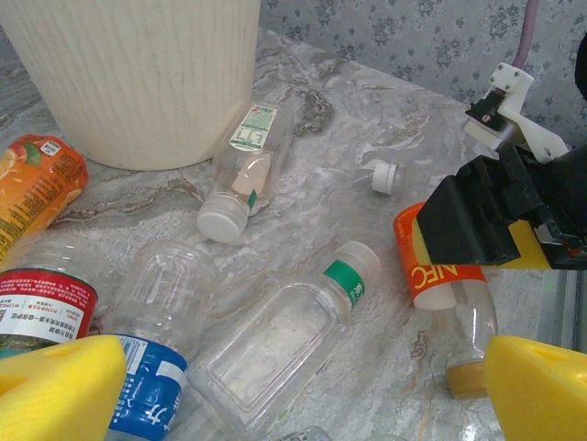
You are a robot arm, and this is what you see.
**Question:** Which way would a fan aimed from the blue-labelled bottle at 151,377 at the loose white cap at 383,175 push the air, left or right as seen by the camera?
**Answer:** Right

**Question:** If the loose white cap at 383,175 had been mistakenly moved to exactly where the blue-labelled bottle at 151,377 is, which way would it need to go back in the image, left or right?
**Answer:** Right

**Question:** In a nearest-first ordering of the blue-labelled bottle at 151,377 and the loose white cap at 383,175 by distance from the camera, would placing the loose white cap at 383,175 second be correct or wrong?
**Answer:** Correct

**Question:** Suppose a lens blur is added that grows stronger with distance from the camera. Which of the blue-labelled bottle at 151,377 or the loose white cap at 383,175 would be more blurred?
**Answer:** The loose white cap

